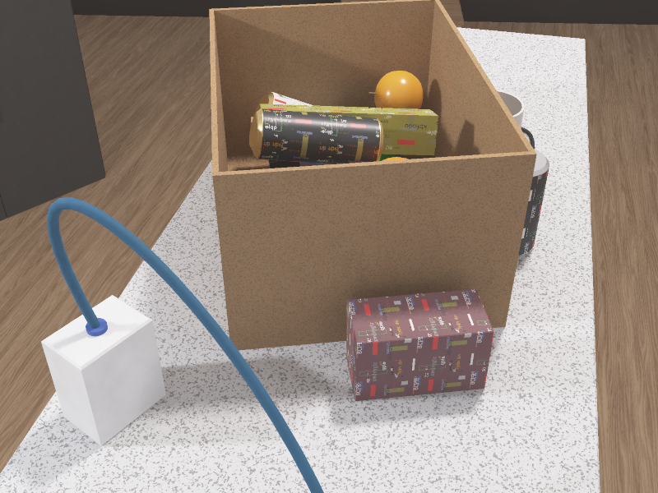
Please report the distance between the lens and the can at (x=316, y=137). I need it in centimetres. A rough figure will do. Answer: 84 cm
Checking: how far is the spot at pixel (x=271, y=294) from my camera right now? I need it in centimetres. A rough figure will do. Answer: 82 cm
What is the depth value of the box at (x=417, y=344)? I need it in centimetres. A rough figure will do. Answer: 76 cm
Distance from camera: which is greater, the spot at pixel (x=402, y=381) or the spot at pixel (x=62, y=68)? Answer: the spot at pixel (x=62, y=68)
How long would a straight line from the box at (x=417, y=344) to the can at (x=316, y=137) be? I need it in centimetres. A rough figure will do. Answer: 24 cm
In this photo, does the spot at pixel (x=94, y=228) lie less than 190 cm from the point the shot was taken from? Answer: no
